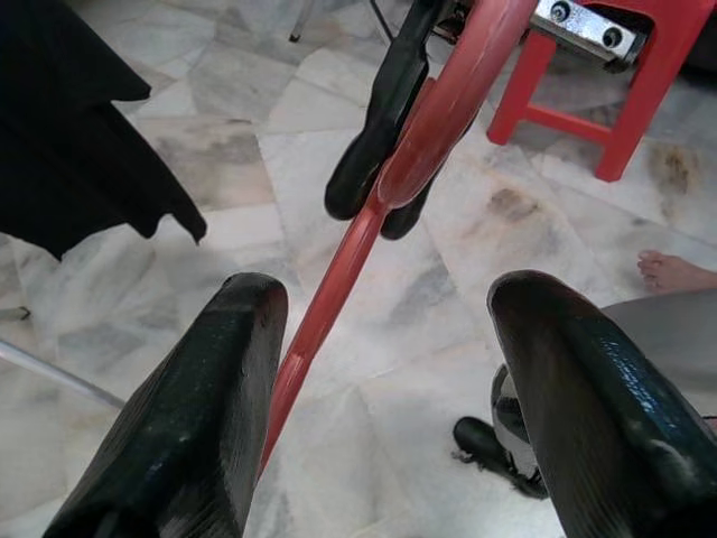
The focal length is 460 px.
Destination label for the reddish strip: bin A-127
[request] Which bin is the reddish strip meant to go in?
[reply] Bin A-127
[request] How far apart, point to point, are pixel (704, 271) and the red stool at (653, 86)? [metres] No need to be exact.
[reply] Roughly 0.37 m.
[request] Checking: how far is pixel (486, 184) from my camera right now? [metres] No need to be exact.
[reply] 1.05 m, roughly.
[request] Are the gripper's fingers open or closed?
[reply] The gripper is open, with a wide gap between its fingers.
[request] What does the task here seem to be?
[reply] It looks like the gripper is being lined up with the reddish strip held by the black clamp, perhaps to grasp it.
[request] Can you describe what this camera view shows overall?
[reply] Two dark gripper fingers reach in from the bottom of the view, above a floor of pale, marbled tiles. Beyond them, a black clamp-like tool holds a long reddish strip, with a red plastic stool behind it. A dark cloth hangs at the upper left, and a person's bare foot is visible on the right.
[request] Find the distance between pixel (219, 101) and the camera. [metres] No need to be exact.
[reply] It's about 1.20 m away.
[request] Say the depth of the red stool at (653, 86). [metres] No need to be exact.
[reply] About 0.88 m.
